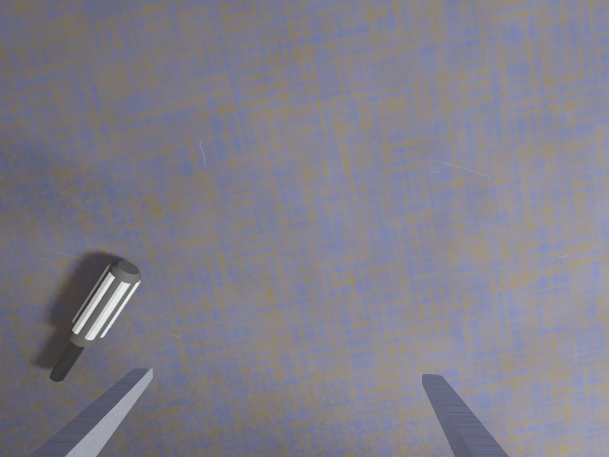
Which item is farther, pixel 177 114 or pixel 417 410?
pixel 417 410

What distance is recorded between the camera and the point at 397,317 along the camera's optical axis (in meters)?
0.239

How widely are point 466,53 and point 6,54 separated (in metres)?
0.278

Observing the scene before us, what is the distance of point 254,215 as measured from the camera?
0.229 m

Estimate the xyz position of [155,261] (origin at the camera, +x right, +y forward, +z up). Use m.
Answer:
(-0.100, 0.236, -0.022)

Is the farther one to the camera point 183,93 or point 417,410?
point 417,410

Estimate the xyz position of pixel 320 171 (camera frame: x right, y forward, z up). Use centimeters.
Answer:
(1.0, 22.4, 3.6)

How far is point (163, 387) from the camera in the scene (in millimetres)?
252

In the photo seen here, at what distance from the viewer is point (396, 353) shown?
0.244m

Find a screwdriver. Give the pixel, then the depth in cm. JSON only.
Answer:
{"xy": [98, 313], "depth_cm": 22.2}

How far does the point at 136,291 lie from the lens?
0.788ft

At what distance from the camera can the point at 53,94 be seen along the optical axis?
0.719ft

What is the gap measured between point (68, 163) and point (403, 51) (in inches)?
8.66

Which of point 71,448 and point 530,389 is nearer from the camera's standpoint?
point 71,448

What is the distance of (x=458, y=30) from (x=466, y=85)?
31mm

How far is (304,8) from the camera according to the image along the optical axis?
20.8 centimetres

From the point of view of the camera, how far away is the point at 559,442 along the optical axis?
0.253 meters

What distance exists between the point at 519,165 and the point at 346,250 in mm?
120
